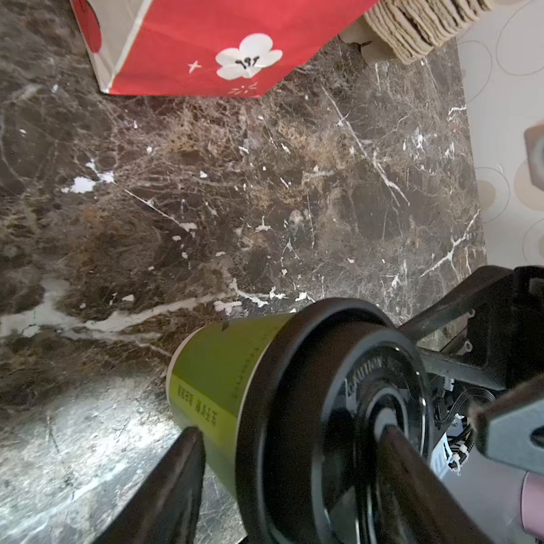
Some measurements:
Is the red bag seen at (202, 48) within 0.3 m of the gripper's fingertips, taking the shortest straight path? Answer in JSON.
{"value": true}
Gripper stays still; the green-sided paper cup seen at (211, 397) moves. Left or right in the image to align? Answer in JSON.
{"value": "right"}
To reach the green-sided paper cup seen at (211, 397), which vertical direction in the picture must the red bag seen at (202, 48) travel? Answer in JSON.
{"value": "down"}
